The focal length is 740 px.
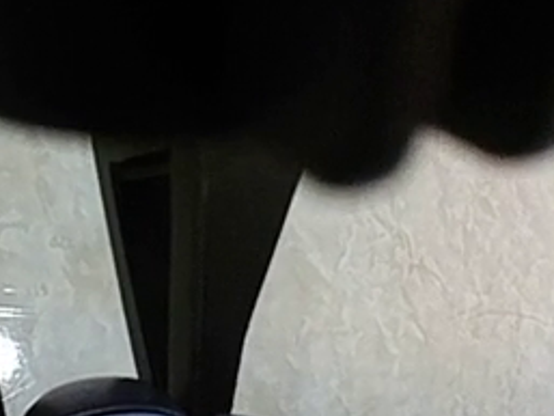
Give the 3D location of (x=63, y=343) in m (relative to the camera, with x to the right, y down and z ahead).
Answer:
(-0.114, 0.074, 0.381)

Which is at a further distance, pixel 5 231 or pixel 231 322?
pixel 5 231

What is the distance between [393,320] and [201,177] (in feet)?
1.427

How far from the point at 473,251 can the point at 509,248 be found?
4.8 cm

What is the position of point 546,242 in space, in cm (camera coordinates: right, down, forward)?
(24.3, 3.2, 63.3)

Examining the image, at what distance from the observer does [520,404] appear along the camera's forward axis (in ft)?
1.900

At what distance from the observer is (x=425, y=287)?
1.763ft

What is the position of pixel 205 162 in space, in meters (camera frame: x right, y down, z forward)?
(-0.009, -0.006, 0.097)

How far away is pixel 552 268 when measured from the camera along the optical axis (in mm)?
634

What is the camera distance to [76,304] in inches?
15.30

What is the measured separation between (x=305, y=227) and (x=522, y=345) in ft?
0.789

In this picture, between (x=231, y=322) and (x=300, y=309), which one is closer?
(x=231, y=322)

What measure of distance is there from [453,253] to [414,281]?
49 mm

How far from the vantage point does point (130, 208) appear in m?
0.129

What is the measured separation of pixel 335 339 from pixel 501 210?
210 millimetres

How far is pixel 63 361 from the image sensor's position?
0.379m

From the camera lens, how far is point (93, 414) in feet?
0.304

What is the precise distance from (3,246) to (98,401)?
0.302m

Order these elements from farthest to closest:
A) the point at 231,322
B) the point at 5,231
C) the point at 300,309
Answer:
1. the point at 300,309
2. the point at 5,231
3. the point at 231,322

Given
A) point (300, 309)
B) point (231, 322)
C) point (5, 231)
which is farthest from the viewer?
point (300, 309)

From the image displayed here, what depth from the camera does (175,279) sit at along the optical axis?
10.5 cm

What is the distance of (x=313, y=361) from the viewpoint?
0.471 metres
